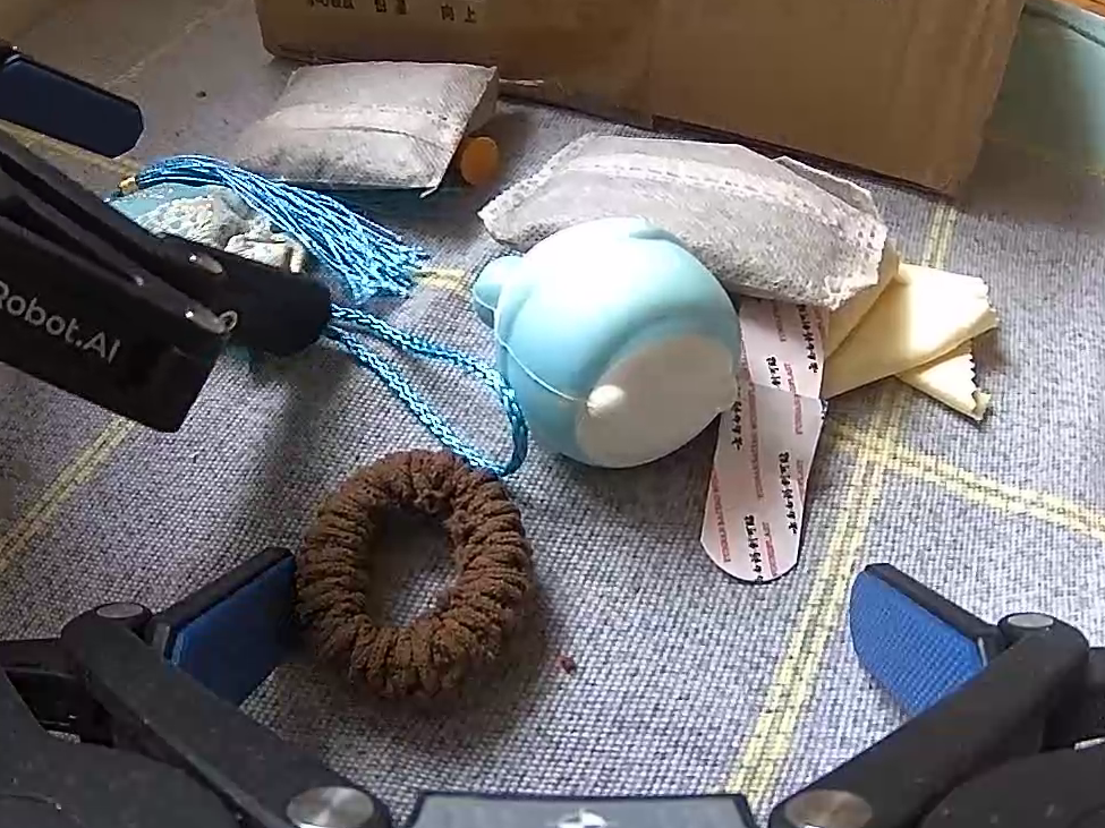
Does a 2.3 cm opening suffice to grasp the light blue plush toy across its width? No
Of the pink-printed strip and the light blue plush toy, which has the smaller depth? light blue plush toy
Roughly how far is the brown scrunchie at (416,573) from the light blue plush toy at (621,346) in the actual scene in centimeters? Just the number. 5.8
